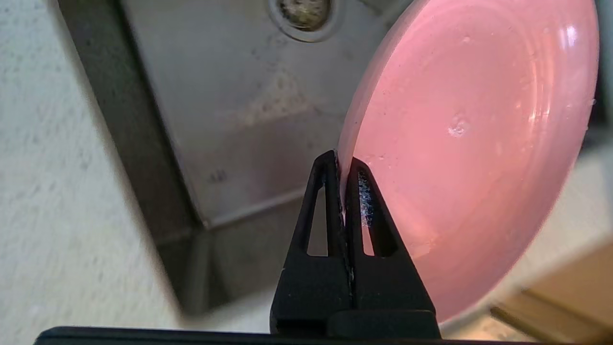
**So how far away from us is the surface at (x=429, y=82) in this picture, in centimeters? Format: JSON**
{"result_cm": 15.3}

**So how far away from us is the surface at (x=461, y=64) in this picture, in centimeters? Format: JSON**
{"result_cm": 15.9}

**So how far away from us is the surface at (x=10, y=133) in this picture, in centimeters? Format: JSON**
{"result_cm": 17.7}

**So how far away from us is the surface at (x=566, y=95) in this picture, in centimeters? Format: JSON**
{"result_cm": 19.7}

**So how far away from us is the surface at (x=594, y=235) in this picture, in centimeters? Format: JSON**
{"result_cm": 36.7}

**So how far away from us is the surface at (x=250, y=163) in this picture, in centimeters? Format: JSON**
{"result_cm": 44.1}

